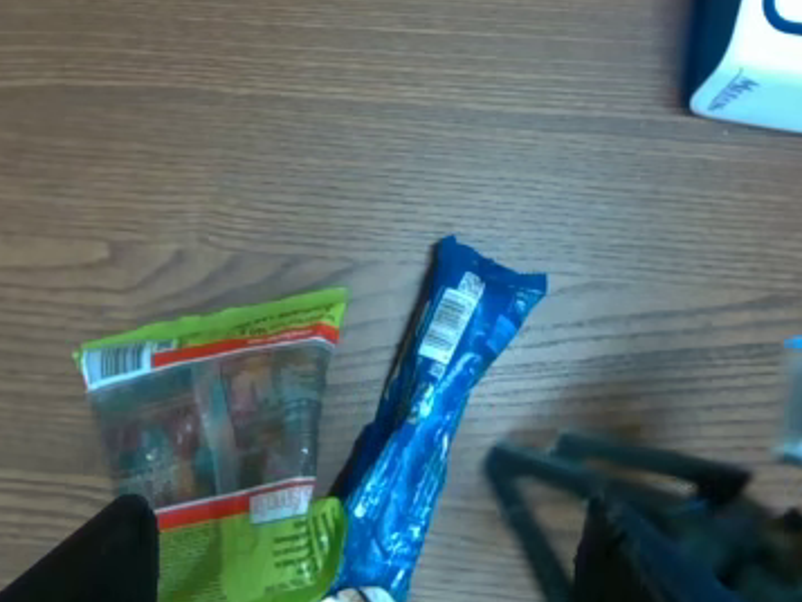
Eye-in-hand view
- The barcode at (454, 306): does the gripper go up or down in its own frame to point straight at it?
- down
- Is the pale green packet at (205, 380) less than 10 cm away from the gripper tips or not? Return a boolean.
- false
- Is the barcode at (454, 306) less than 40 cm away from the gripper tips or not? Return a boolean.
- true
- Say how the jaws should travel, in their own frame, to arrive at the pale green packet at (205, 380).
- left by 7.1 cm, down by 12.6 cm and forward by 22.2 cm
